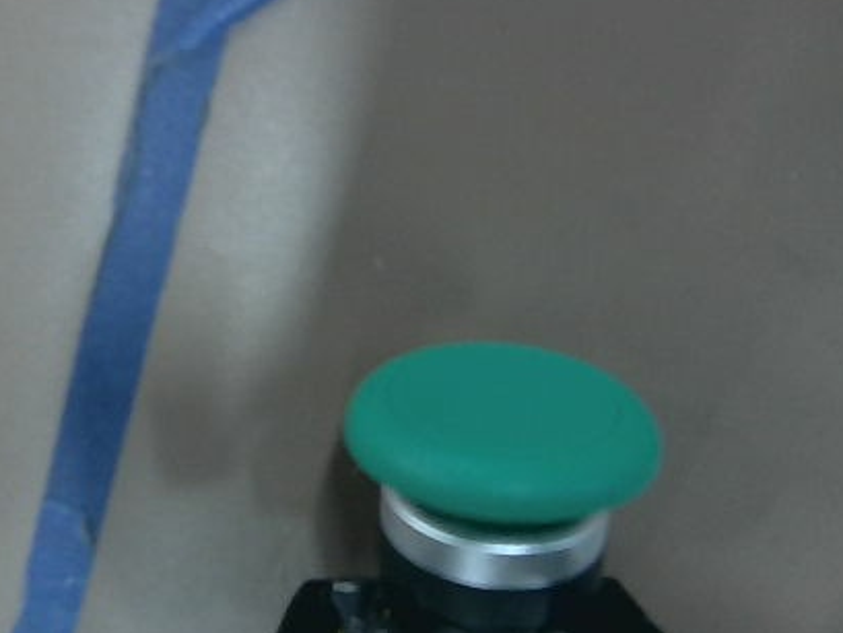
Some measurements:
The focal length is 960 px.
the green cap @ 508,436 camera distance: 5in
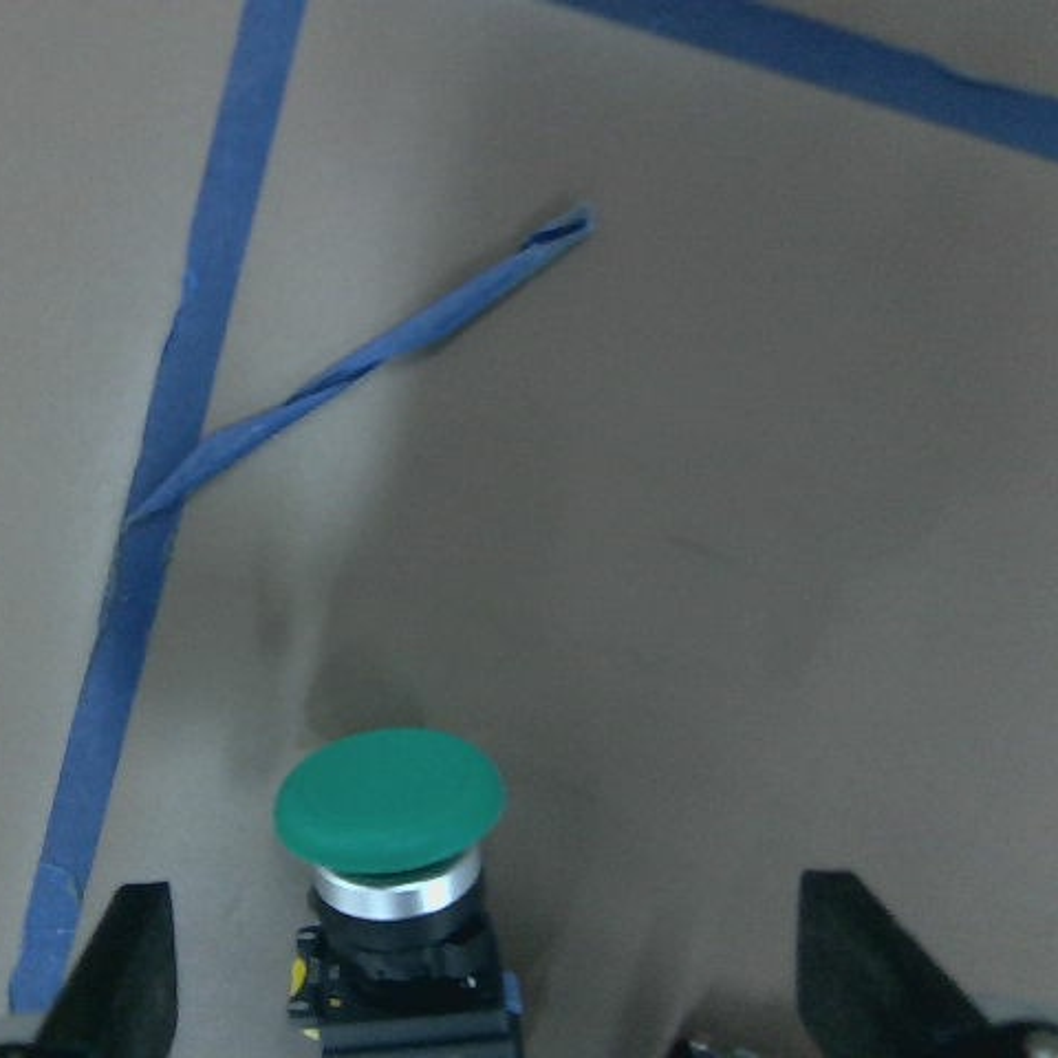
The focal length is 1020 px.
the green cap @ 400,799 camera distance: 7in
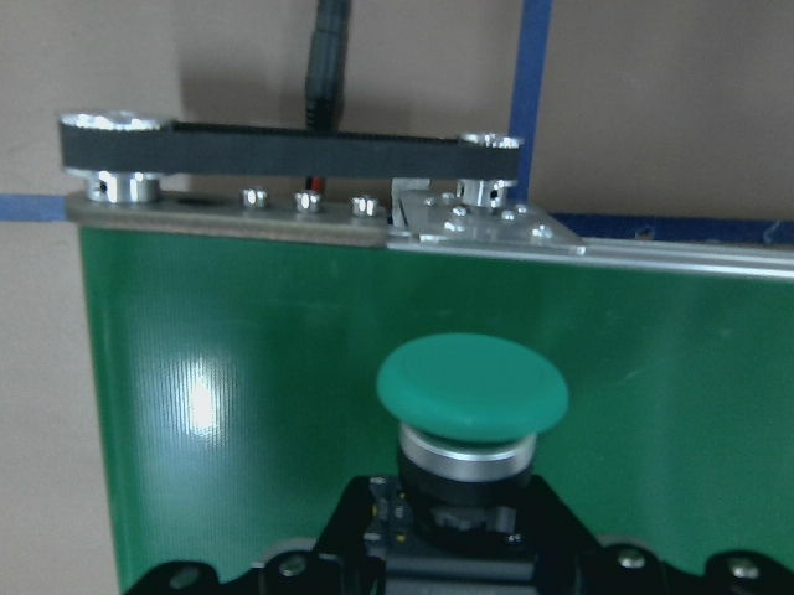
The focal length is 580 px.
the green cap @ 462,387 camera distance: 5in
